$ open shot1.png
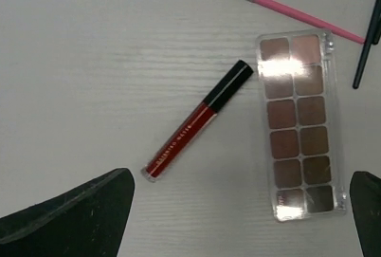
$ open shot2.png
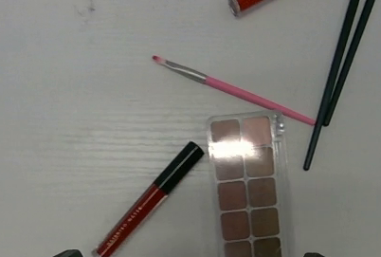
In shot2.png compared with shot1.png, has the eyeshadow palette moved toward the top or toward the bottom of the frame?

toward the bottom

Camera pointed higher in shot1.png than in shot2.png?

no

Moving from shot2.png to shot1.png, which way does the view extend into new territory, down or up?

down

